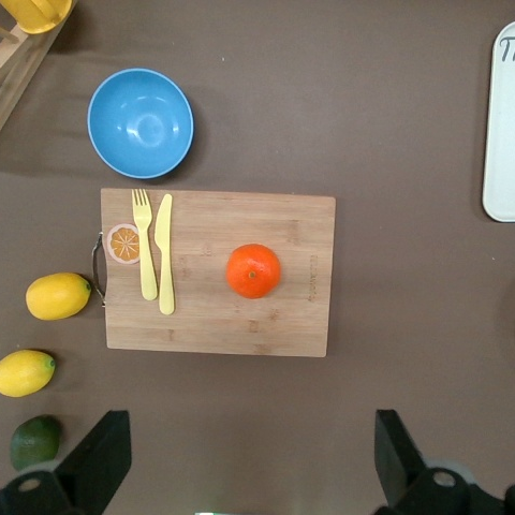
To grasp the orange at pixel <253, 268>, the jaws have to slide left.
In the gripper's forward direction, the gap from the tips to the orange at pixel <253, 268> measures 15 inches.
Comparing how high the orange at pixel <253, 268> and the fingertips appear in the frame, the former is higher.
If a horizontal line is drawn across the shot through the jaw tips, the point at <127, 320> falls above it.
